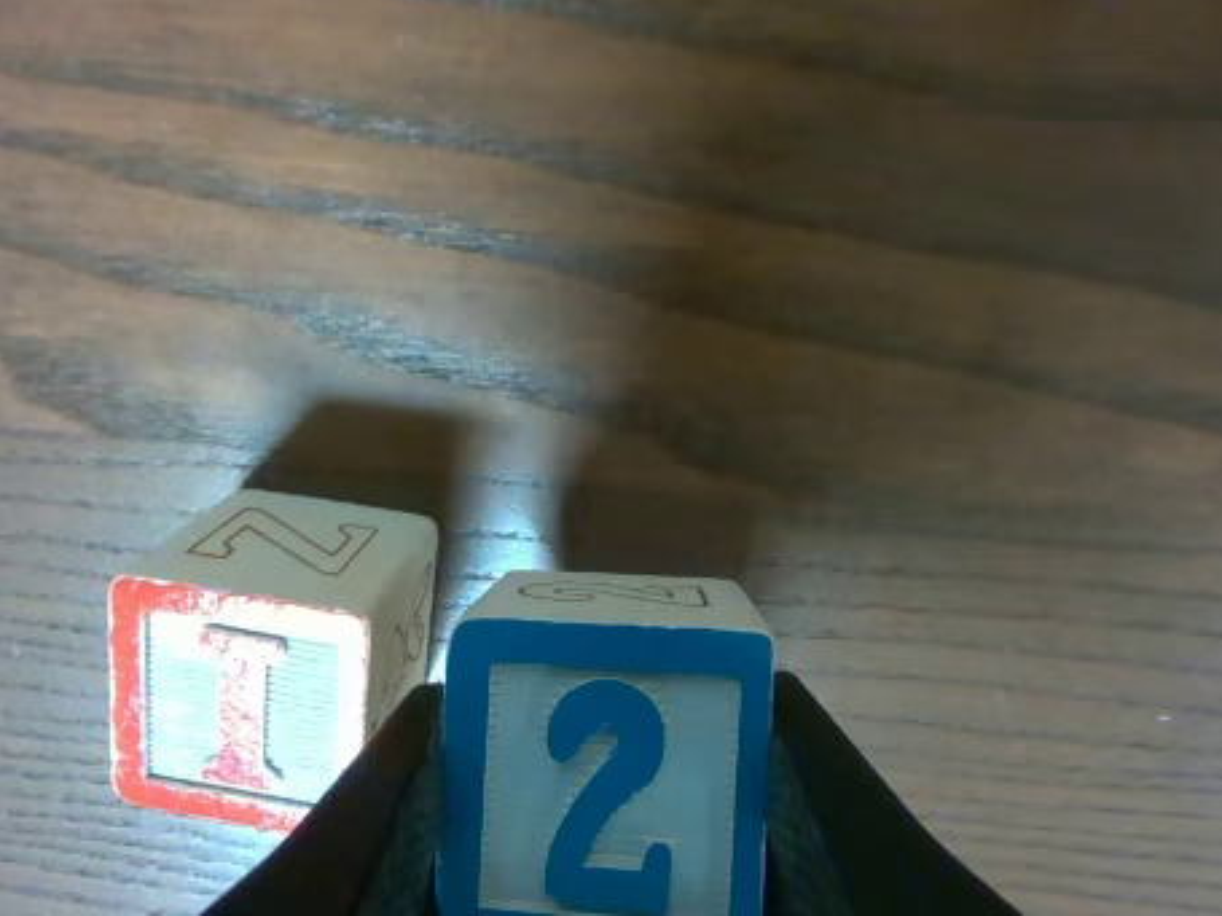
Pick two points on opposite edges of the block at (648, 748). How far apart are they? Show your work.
True span ≈ 2.9 cm
Opposite edges: (446, 741), (765, 753)
Span in the image = √((765 − 446)² + (753 − 741)²) = 319 px
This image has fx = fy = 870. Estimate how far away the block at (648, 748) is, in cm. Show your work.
Distance = focal length × true span ÷ span in the image = 870 × 2.9 ÷ 319 = 7.9 cm
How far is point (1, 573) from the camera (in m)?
0.131
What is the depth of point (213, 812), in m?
0.101
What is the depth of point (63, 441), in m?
0.125
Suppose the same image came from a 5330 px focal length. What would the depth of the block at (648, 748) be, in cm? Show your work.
Distance = focal length × true span ÷ span in the image = 5330 × 2.9 ÷ 319 = 48.5 cm
